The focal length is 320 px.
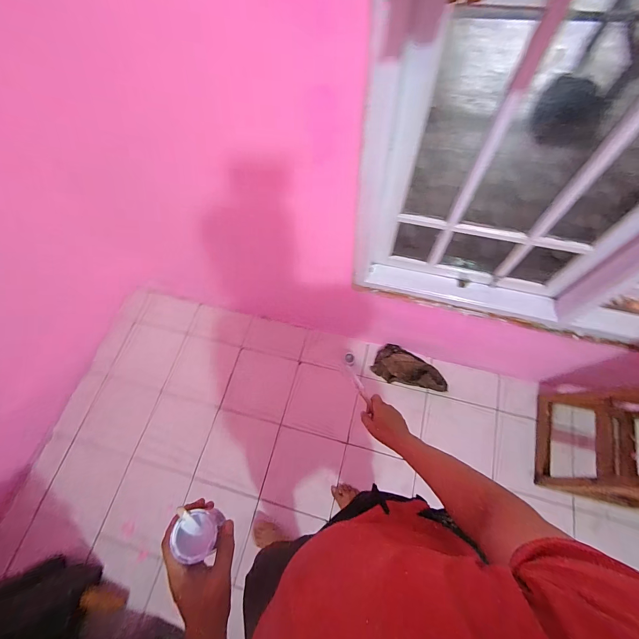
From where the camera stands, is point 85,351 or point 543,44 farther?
point 85,351

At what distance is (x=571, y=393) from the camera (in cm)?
133.8

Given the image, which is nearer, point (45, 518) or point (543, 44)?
point (543, 44)

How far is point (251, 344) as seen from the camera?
164.8 centimetres

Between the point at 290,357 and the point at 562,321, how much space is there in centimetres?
113.8

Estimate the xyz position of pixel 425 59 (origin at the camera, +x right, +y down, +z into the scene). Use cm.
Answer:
(17.7, -43.2, 53.5)

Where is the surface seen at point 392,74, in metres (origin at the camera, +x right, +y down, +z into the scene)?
(0.119, -0.401, 0.526)

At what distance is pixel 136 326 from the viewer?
5.695 feet

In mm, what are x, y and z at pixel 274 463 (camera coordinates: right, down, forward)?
(-200, 634, 1411)

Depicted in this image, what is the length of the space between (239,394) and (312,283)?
662 mm

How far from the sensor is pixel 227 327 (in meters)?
1.660

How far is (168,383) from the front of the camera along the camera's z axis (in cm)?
163.4

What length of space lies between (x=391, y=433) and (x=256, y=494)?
972 millimetres

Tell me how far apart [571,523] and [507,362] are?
2.093 feet

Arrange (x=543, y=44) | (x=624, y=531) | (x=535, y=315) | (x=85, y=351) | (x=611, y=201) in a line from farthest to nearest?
(x=85, y=351) → (x=611, y=201) → (x=624, y=531) → (x=535, y=315) → (x=543, y=44)

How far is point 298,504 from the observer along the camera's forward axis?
1.344 meters

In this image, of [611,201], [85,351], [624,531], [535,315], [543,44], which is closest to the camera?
[543,44]

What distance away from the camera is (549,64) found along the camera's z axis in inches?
64.70

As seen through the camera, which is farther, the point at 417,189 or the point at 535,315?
the point at 417,189

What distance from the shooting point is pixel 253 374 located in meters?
1.604

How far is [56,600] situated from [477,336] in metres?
2.083

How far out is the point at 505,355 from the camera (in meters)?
1.445

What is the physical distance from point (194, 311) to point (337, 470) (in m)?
1.084
